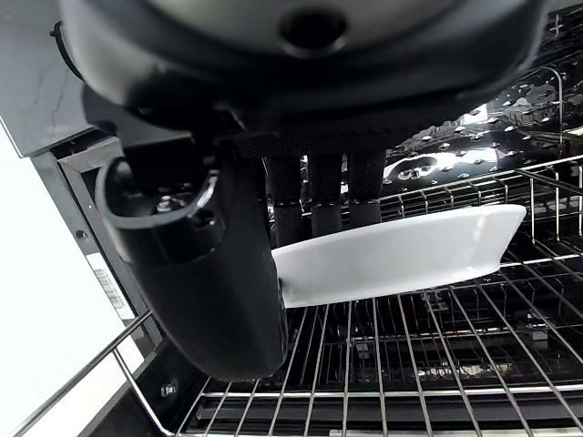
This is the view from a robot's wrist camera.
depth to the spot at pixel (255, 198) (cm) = 7.6
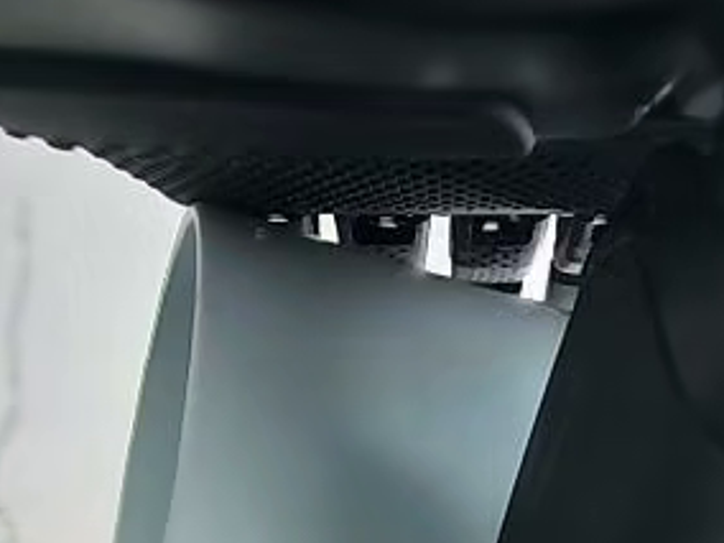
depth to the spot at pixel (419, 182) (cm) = 8.2
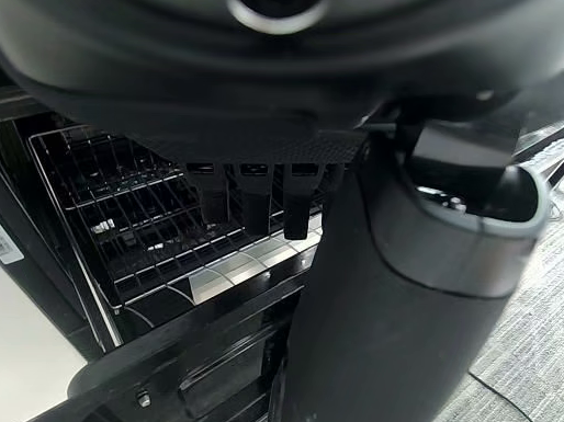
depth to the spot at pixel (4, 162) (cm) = 26.8
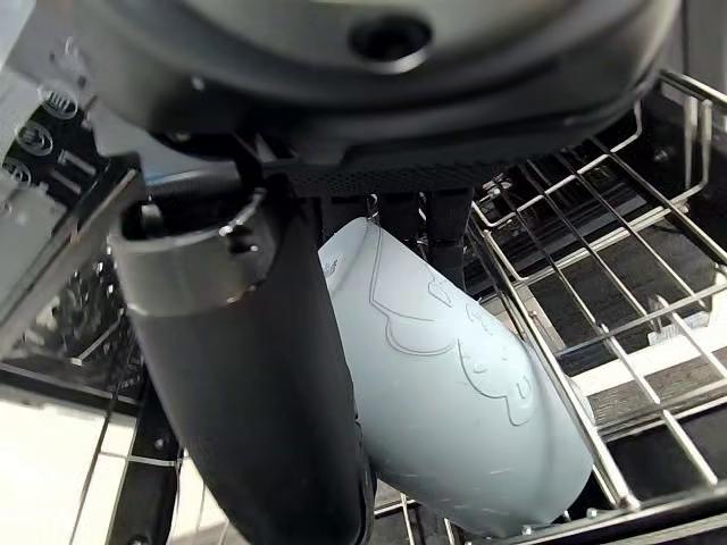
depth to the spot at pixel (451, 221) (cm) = 13.8
